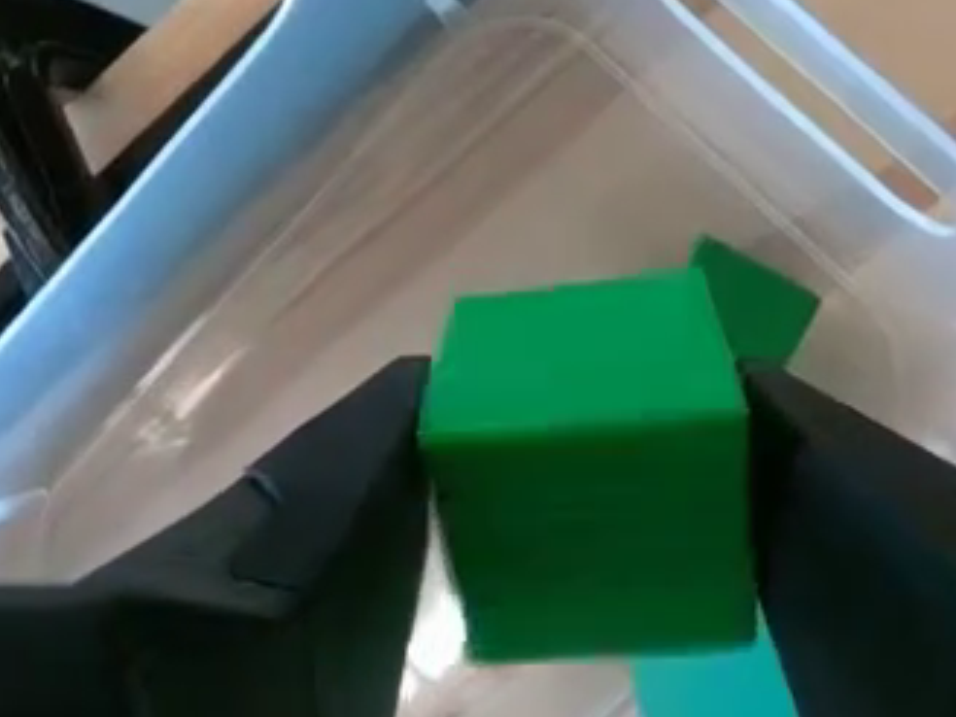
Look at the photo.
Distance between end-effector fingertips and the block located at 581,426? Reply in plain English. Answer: 2.3 cm in a straight line.
